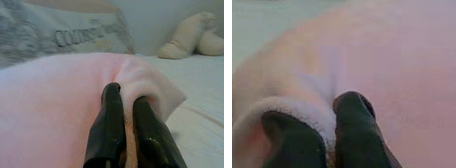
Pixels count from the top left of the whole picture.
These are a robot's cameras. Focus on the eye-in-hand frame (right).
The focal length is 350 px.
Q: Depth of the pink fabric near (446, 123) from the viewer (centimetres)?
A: About 11.5 cm.
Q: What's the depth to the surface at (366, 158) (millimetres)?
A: About 69 mm.
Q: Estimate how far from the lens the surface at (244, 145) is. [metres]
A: About 0.100 m.
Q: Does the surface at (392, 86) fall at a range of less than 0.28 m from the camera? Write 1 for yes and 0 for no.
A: 1
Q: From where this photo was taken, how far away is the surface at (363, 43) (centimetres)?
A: About 13.7 cm.
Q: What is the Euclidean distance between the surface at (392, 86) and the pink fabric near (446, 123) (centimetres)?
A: About 2.1 cm.
